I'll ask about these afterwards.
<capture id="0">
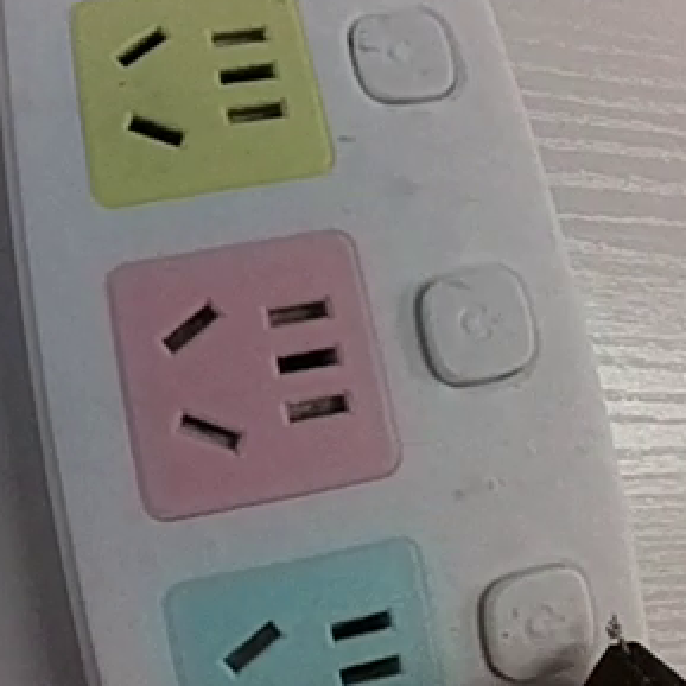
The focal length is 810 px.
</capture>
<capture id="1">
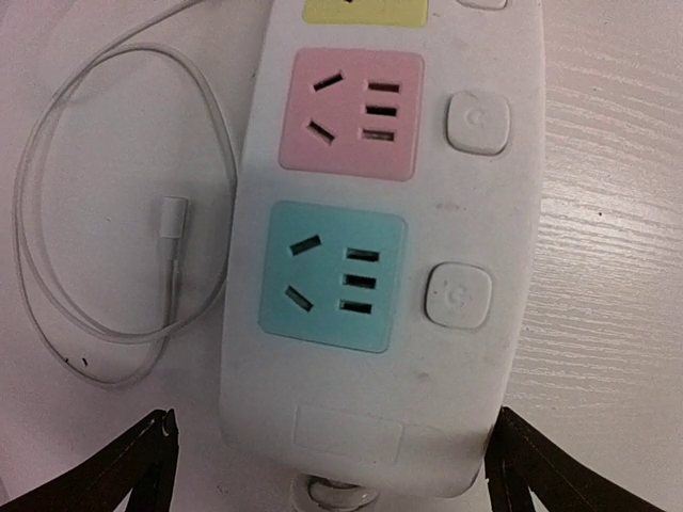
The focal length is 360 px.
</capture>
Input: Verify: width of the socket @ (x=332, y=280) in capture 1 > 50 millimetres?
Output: nope
